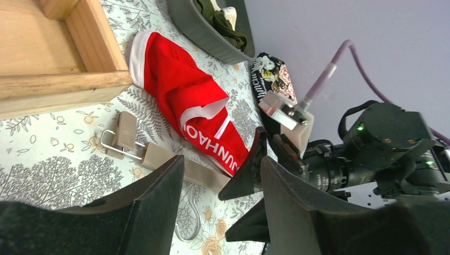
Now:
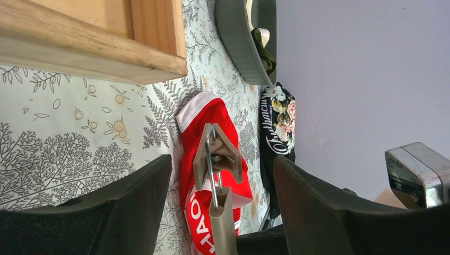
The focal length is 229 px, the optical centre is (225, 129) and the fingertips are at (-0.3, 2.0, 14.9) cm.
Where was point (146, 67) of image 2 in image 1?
[88, 90]
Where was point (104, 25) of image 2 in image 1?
[53, 66]
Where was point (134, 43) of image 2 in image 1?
[68, 75]
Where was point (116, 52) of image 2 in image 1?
[52, 88]
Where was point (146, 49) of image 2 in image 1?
[82, 76]
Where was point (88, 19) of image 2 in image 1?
[37, 66]
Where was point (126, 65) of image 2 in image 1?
[69, 94]
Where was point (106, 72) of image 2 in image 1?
[62, 103]
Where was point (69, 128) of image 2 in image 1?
[49, 154]
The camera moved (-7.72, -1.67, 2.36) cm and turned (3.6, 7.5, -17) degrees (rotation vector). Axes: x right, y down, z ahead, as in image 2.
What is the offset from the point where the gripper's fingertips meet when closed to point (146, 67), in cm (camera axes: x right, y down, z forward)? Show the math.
In image 1: (88, 90)
Lens distortion: small
Without the rotation = (88, 90) rotated by (-3.6, -7.5, 17) degrees = (64, 56)
Parallax in x = 64 − 146 = -82 px
Pixels from centre = 64 − 225 = -161 px
Depth = (focal length × move right − pixels from centre × move ahead) ÷ parallax = (229 × (-7.72) − (-161) × 2.36) ÷ (-82) = (-1767.88 − (-379.96)) ÷ (-82) = -1387.92 ÷ (-82) = 16.9 cm
Right of the camera = (x − centre x) × depth ÷ focal length = (146 − 225) × 16.9 ÷ 229 = -5.8 cm
Down from the camera = (y − centre y) × depth ÷ focal length = (67 − 129) × 16.9 ÷ 229 = -4.6 cm
Offset = (right, down, depth) − fingertips = (-5.8, -4.6, 16.9) − (-0.3, 2.0, 14.9) = (-5.5, -6.6, 2.0) cm
Between the fingers? no
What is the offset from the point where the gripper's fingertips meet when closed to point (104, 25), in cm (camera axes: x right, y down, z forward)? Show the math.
In image 1: (53, 66)
Lens distortion: small
Without the rotation = (53, 66) rotated by (-3.6, -7.5, 17) degrees = (34, 19)
Parallax in x = 34 − 104 = -70 px
Pixels from centre = 34 − 225 = -191 px
Depth = (focal length × move right − pixels from centre × move ahead) ÷ parallax = (229 × (-7.72) − (-191) × 2.36) ÷ (-70) = (-1767.88 − (-450.76)) ÷ (-70) = -1317.12 ÷ (-70) = 18.8 cm
Right of the camera ≈ -10.1 cm
Down from the camera ≈ -8.7 cm
Offset = (right, down, depth) − fingertips = (-10.1, -8.7, 18.8) − (-0.3, 2.0, 14.9) = (-9.8, -10.7, 3.9) cm
Between the fingers? no
